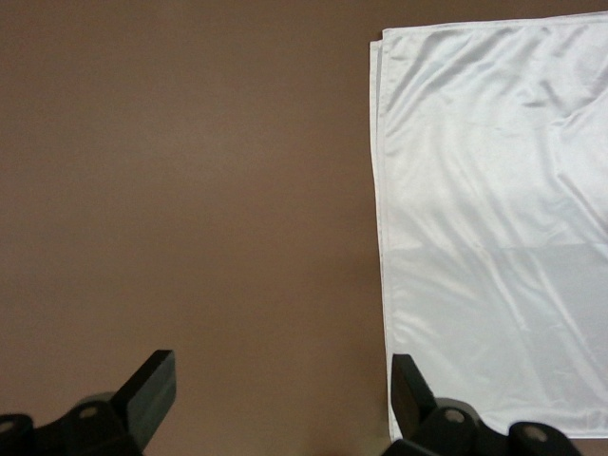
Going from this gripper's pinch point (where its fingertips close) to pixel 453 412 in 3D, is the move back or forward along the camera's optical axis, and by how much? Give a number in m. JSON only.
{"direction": "back", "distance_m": 0.060}

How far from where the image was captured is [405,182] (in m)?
0.59

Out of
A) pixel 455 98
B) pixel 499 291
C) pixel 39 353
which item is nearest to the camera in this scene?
pixel 455 98

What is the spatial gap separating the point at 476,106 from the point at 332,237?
301 mm

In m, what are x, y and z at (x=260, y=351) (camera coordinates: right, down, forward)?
(-0.081, 0.209, 0.642)

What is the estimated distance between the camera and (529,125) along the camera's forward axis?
0.56 meters

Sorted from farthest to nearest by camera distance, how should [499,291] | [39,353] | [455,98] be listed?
[39,353] > [499,291] > [455,98]

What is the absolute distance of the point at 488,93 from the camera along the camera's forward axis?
1.833 ft

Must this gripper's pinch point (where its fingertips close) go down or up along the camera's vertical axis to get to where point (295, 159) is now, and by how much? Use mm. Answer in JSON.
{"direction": "up", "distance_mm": 178}

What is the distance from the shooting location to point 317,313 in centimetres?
62.8

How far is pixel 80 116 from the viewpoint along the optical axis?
1.915 ft

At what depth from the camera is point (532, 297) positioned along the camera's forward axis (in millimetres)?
610

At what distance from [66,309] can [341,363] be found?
0.49 m

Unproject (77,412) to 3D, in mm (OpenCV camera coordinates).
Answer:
(-65, 51, 103)

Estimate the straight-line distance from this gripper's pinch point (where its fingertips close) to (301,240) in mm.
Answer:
446

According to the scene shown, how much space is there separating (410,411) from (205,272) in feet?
1.77

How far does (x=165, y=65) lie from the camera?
0.57 m

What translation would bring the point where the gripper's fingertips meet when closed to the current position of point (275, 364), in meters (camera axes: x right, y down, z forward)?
(-0.046, 0.170, 0.481)

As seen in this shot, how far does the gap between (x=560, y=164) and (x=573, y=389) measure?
1.281 ft

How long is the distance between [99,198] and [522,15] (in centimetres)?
71.6

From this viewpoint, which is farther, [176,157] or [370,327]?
[370,327]

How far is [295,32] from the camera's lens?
0.56 metres

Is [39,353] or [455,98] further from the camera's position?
[39,353]

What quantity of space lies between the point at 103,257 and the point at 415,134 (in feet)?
1.82

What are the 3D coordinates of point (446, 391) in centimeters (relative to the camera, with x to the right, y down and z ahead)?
(24.5, 28.1, 64.4)

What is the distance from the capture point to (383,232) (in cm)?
60.1
